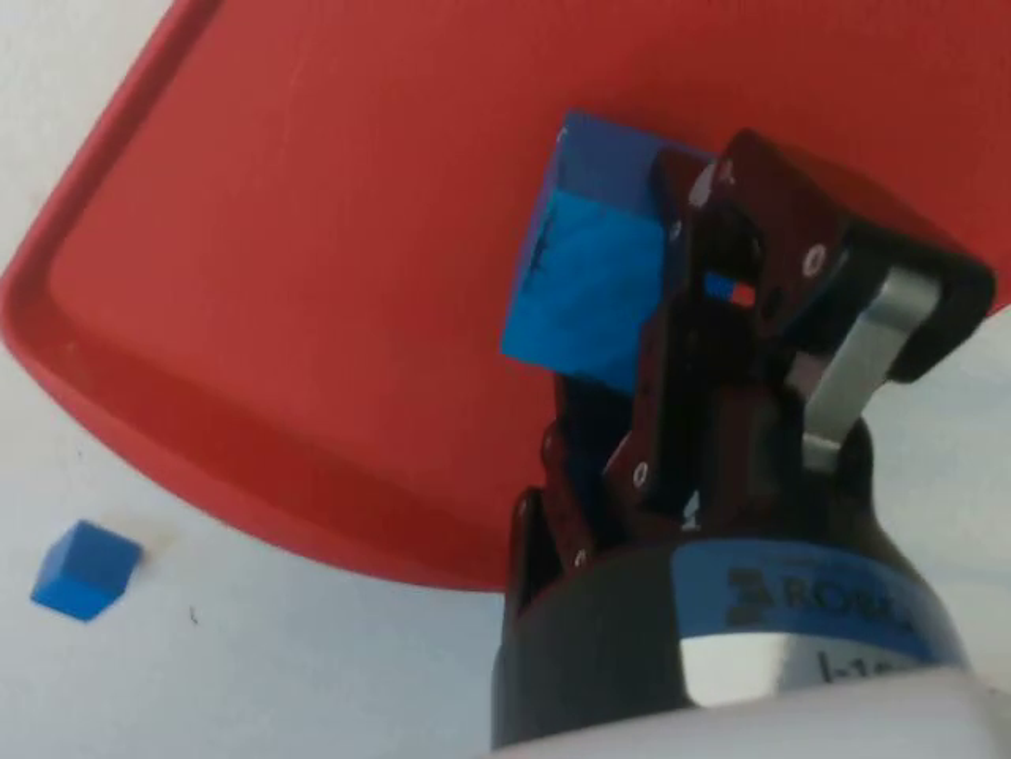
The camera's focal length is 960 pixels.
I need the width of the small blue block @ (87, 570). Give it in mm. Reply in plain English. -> Width-wise, the small blue block @ (87, 570) comes in at 38 millimeters.
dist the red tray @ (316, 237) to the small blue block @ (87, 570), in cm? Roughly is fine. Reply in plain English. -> The red tray @ (316, 237) and the small blue block @ (87, 570) are 19 centimeters apart.
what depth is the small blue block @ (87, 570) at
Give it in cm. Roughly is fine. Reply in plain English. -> The distance between the lens and the small blue block @ (87, 570) is 41 centimeters.
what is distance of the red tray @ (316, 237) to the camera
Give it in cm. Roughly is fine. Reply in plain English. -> From the viewpoint of this photo, the red tray @ (316, 237) is 31 centimeters away.
